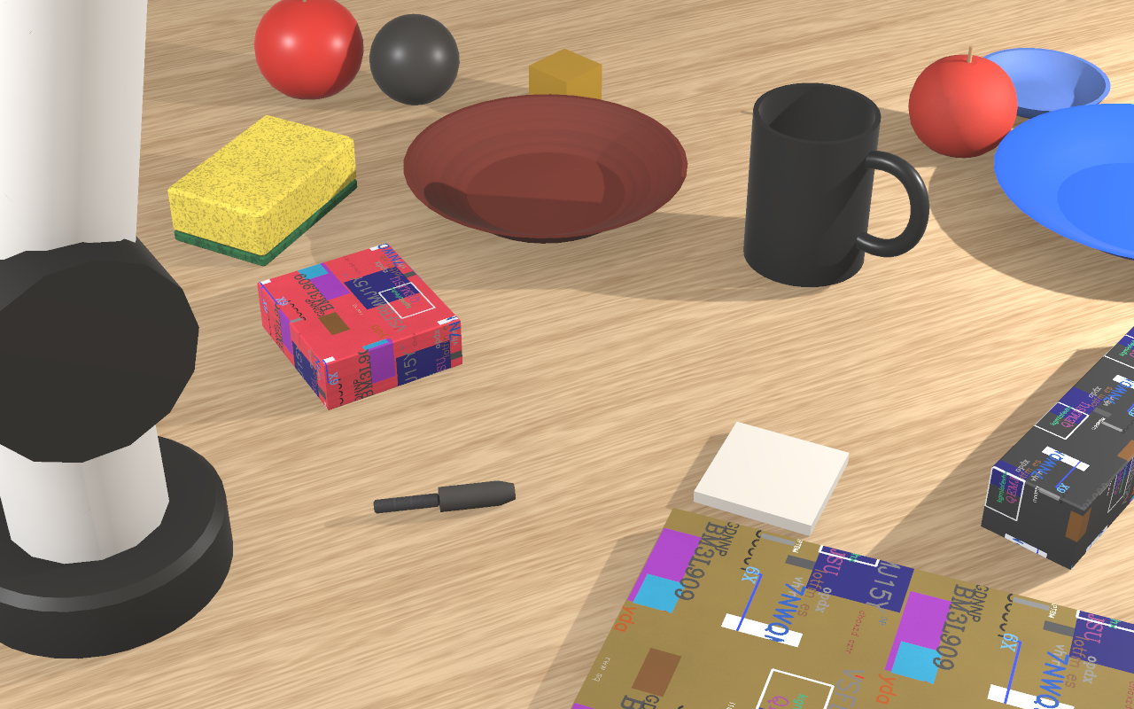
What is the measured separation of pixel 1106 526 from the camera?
0.794m

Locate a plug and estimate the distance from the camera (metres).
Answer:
(453,498), 0.801 metres

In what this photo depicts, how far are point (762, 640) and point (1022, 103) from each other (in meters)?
0.520

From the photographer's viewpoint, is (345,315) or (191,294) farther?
(191,294)

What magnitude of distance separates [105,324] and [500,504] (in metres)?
0.221

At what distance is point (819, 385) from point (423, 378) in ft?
0.653

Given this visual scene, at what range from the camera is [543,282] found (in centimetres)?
95.9

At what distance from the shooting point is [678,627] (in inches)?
28.83

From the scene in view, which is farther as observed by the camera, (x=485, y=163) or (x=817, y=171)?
(x=485, y=163)

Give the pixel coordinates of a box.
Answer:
[360,325]

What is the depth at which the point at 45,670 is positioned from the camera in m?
0.729

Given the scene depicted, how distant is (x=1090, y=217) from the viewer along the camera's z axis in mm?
1005

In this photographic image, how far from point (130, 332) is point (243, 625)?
0.152 metres

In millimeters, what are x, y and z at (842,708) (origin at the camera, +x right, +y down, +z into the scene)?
(109, 140, 696)

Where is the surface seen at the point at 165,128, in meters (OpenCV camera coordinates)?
(-0.250, -0.141, 1.097)

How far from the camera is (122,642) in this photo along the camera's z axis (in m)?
0.729

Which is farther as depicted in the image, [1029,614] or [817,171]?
[817,171]

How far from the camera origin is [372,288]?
90.4cm

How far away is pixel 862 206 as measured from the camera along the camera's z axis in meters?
0.938
